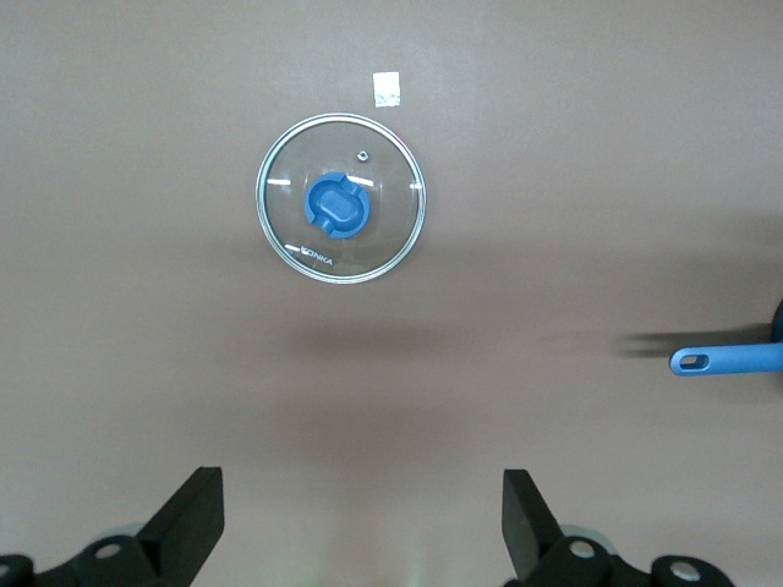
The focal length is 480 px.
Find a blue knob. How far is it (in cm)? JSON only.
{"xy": [335, 201], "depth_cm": 44.5}
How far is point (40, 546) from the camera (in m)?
0.599
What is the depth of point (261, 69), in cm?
45.1
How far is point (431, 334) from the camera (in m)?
0.534
